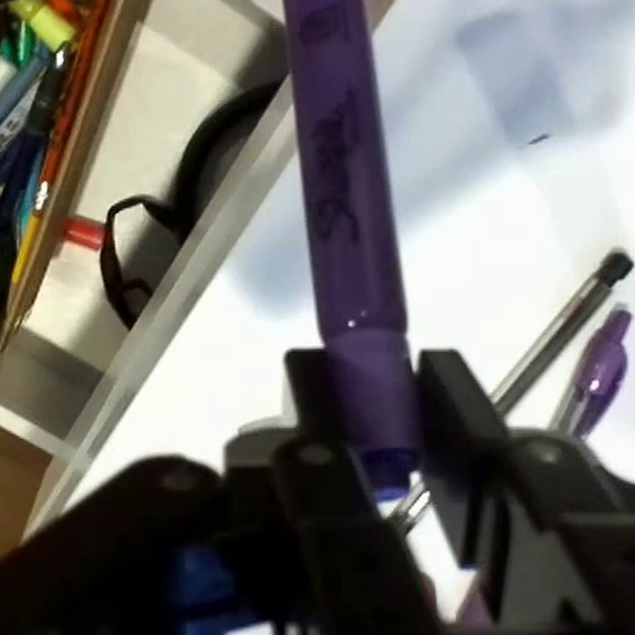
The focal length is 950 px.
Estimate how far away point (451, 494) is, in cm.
15.0
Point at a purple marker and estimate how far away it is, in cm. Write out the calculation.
Location: (331, 55)
Opposite edges: (307, 223), (392, 213)
Size in the image = sqrt((392 - 307)**2 + (223 - 213)**2) = 86 px
Physical size ~ 1.6 cm
Depth = focal length * physical size / size in the image = 950 * 1.6 / 86 = 17.7 cm
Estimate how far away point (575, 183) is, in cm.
30.9
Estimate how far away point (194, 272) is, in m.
0.47
